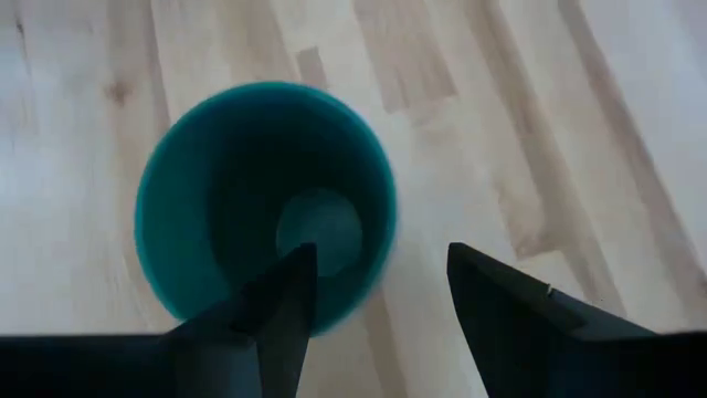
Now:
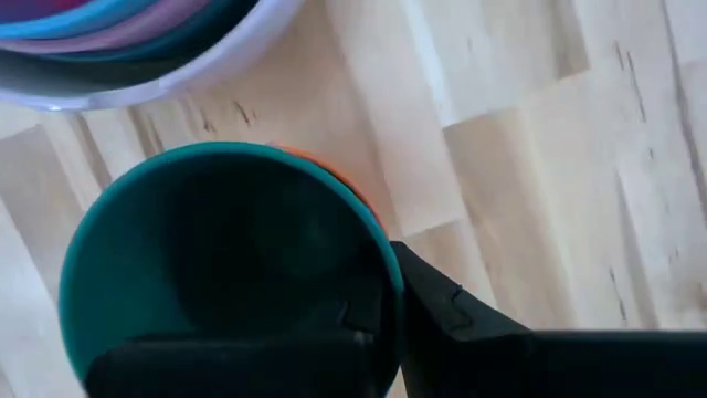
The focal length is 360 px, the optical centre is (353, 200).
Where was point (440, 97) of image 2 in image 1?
out of view
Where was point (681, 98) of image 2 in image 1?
out of view
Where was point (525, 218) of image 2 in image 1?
out of view
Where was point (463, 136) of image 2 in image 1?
out of view
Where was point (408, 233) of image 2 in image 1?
out of view
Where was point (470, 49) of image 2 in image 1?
out of view
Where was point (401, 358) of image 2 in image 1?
on the gripper
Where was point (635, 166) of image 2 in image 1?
out of view
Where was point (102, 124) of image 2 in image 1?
out of view
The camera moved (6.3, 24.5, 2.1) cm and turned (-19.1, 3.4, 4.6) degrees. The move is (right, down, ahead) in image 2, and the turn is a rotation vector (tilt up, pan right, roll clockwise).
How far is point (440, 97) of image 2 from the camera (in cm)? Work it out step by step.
In image 1: out of view, so can't triangulate
Estimated depth ≈ 19.4 cm
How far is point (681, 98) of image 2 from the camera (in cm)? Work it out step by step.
In image 1: out of view, so can't triangulate
Estimated depth ≈ 18.4 cm
